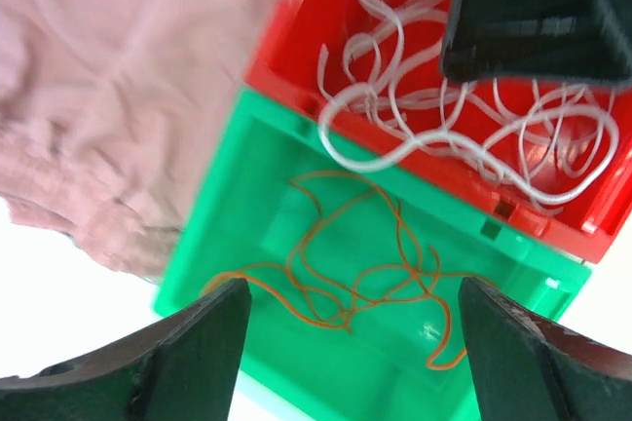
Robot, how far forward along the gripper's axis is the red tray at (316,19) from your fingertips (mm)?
Something like 125 millimeters.
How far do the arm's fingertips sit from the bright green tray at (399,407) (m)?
The gap is 0.11 meters.
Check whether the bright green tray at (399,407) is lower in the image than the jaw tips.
Yes.
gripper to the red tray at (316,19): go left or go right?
Left for the red tray at (316,19).
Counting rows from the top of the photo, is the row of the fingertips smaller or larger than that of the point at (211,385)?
The row number is smaller for the fingertips.
